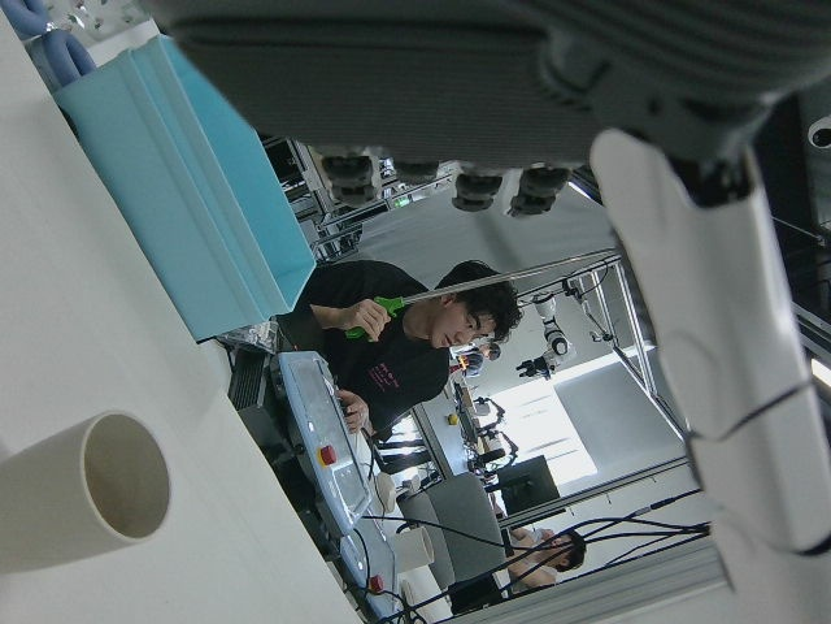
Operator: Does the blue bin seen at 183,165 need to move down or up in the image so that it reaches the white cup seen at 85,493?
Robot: Down.
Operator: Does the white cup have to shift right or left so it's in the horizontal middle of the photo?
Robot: Right.
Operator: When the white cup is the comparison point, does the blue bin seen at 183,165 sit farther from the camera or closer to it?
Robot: Farther.
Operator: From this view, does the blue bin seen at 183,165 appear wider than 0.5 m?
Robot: No.
